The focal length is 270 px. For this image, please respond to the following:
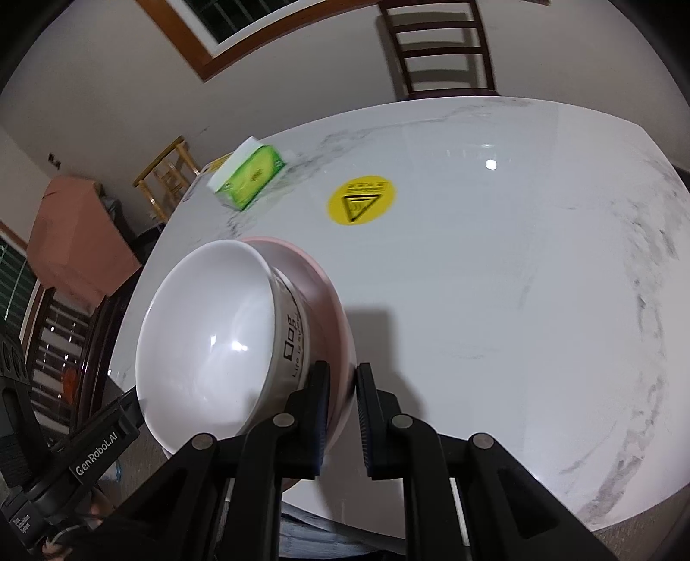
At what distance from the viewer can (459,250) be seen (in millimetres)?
261

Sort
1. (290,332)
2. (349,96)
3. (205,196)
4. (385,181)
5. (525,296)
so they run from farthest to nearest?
(349,96), (205,196), (385,181), (525,296), (290,332)

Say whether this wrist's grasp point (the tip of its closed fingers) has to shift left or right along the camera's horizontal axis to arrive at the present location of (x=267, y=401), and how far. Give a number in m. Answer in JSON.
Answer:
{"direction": "left", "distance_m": 0.028}

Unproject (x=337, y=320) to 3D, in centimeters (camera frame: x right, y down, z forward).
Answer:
(-0.2, 1.0, 12.2)

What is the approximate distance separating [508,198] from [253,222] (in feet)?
1.282

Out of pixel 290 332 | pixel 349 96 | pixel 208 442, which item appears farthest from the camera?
pixel 349 96

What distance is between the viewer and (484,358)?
20.6 cm

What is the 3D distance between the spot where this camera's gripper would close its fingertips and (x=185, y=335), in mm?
108

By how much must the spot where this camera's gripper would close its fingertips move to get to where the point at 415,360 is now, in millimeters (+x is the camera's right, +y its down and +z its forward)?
(67, 20, 102)

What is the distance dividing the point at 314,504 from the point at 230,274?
0.733ft

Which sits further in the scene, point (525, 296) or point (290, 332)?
point (525, 296)

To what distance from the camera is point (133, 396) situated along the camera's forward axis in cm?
11.4

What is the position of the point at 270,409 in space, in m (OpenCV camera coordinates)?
(-0.026, 0.042, 0.091)

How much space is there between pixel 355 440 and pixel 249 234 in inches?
13.73

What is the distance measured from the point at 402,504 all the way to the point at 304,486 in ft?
0.317

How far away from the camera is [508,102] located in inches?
13.54

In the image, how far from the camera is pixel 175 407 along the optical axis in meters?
0.131

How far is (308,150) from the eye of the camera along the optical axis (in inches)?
18.73

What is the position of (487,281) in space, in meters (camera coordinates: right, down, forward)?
(0.146, -0.017, 0.234)

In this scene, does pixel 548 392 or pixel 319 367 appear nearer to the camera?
pixel 319 367

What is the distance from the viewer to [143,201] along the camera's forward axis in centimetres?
162.8

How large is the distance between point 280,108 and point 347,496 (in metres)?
1.344

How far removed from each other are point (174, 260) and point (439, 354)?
0.551m

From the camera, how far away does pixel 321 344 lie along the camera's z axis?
0.120m

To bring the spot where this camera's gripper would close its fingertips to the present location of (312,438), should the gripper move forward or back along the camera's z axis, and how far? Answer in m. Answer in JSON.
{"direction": "back", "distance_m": 0.057}

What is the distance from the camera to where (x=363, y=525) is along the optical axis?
0.175m

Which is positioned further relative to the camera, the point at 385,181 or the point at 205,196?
the point at 205,196
